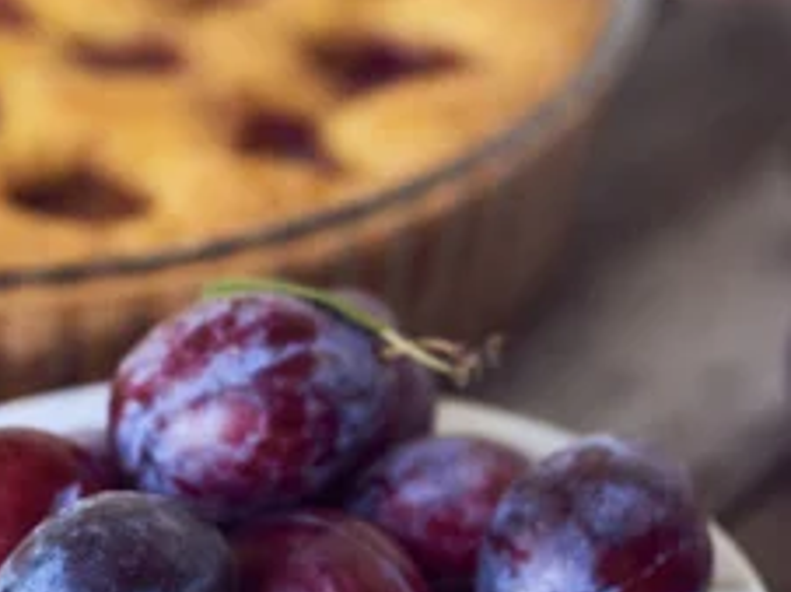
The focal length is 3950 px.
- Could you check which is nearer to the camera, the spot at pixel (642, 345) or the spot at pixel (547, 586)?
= spot at pixel (547, 586)
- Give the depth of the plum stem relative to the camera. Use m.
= 0.640
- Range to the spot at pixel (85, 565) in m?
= 0.592
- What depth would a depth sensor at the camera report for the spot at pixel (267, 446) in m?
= 0.631
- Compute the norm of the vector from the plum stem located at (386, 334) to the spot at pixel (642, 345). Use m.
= 0.232
